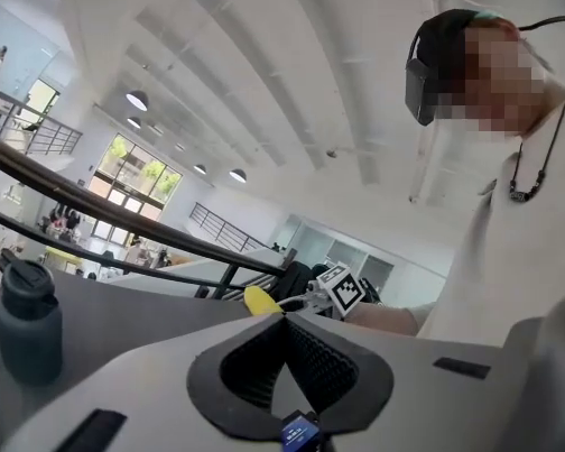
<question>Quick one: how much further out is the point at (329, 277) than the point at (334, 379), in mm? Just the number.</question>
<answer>270</answer>
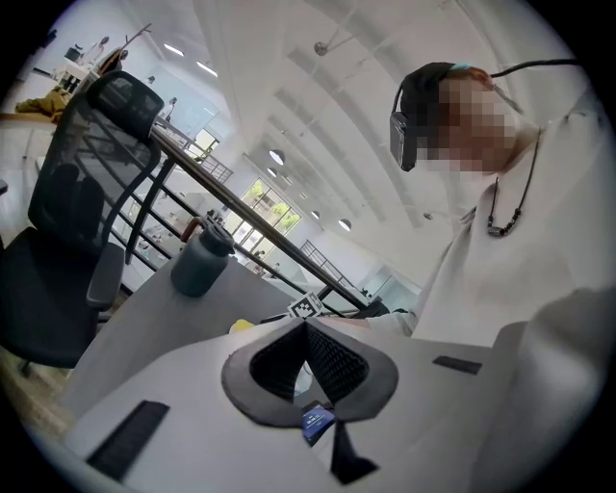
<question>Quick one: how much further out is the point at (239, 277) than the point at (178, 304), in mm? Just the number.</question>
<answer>347</answer>
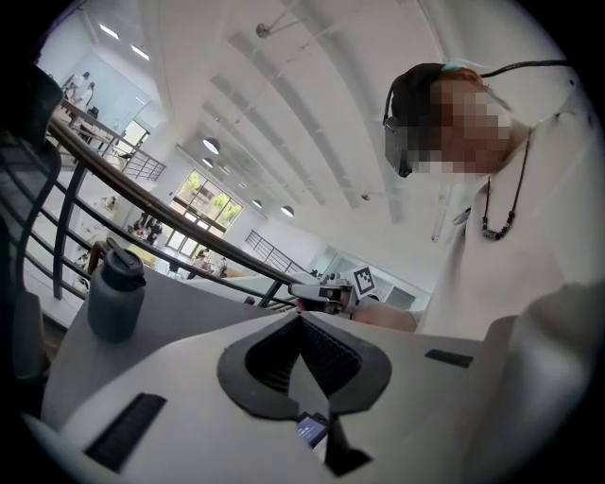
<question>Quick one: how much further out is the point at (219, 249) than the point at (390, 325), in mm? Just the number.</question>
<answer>304</answer>
